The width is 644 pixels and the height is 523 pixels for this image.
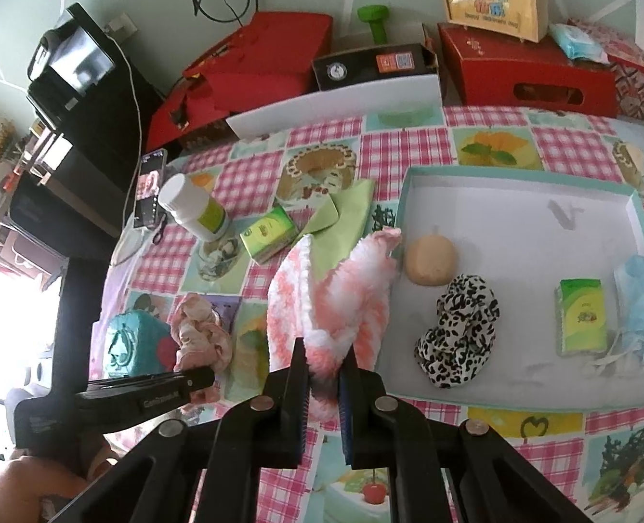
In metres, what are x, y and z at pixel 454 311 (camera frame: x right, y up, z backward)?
(0.097, -0.036, -0.200)

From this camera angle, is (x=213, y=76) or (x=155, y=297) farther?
(x=213, y=76)

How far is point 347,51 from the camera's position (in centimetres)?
38.3

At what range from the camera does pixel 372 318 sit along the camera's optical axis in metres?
0.118

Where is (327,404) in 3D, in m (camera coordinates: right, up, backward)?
(0.002, -0.053, -0.102)

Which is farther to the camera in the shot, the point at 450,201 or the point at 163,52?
the point at 163,52

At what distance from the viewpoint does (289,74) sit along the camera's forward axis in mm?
426

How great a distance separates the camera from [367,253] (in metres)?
0.128

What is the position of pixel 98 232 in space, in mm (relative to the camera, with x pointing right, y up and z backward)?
(-646, 88, -680)

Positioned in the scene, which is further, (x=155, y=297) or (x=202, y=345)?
(x=155, y=297)

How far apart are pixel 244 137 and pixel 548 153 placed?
535 mm

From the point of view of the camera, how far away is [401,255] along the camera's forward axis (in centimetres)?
28.3

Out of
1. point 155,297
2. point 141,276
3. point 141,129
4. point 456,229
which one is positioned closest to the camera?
point 456,229

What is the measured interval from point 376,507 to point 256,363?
7.31 inches

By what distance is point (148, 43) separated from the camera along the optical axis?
0.593 metres

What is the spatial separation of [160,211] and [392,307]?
453 mm

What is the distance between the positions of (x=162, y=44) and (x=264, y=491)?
1034mm

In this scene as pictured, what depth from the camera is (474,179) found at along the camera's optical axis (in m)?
0.281

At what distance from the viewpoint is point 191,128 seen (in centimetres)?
57.8

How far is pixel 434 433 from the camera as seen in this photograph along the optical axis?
0.065 m

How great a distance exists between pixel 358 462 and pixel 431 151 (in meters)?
0.358

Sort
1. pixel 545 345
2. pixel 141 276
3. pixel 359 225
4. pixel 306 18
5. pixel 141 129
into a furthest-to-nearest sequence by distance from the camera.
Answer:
pixel 141 129 > pixel 306 18 > pixel 141 276 > pixel 359 225 > pixel 545 345

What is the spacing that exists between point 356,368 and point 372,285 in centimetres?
3.9
